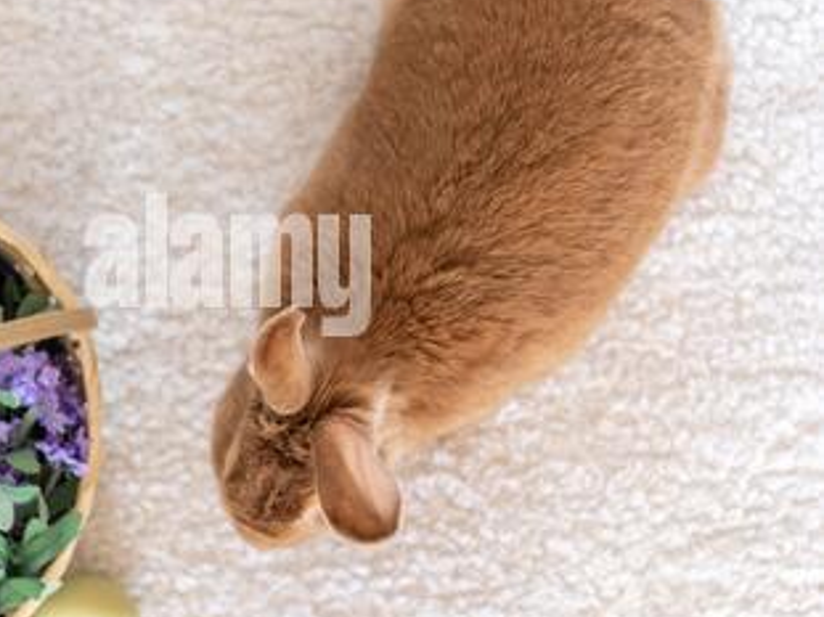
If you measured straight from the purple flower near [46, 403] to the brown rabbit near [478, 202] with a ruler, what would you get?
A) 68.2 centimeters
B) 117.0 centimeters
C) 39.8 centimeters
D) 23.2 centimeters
D
